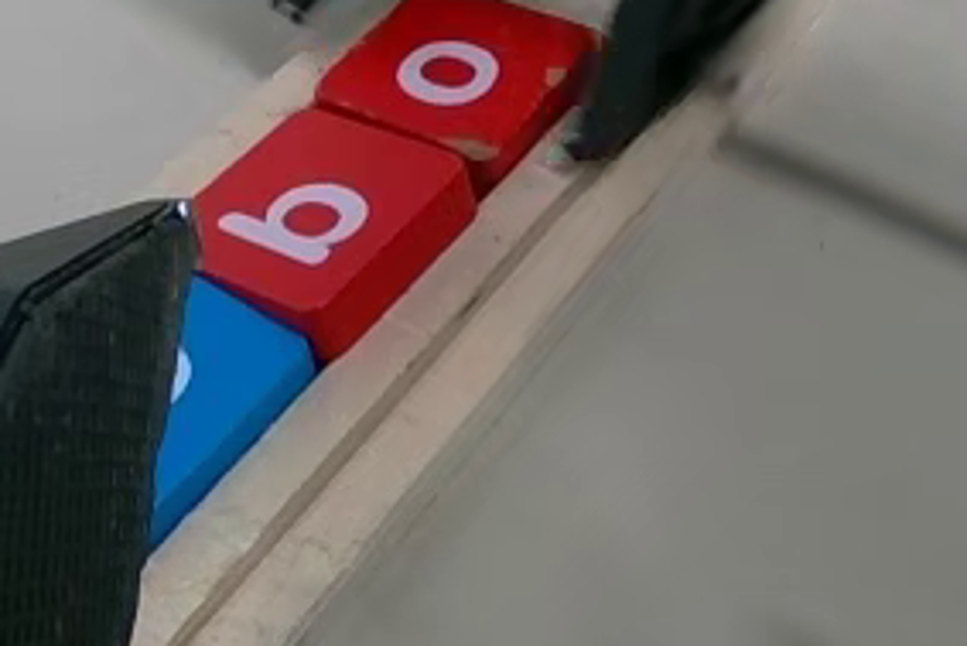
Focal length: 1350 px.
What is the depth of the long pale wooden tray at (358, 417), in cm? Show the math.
Physical size ≈ 1.9 cm
Edge pixels: (316, 383), (435, 480)
Size in pixels = sqrt((435 - 316)^2 + (480 - 383)^2) = 154 px
Distance = focal length * physical size / size in pixels = 1350 * 1.9 / 154 = 16.7 cm
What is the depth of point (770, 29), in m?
0.212
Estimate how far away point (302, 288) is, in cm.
16.1
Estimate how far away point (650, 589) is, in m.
0.144
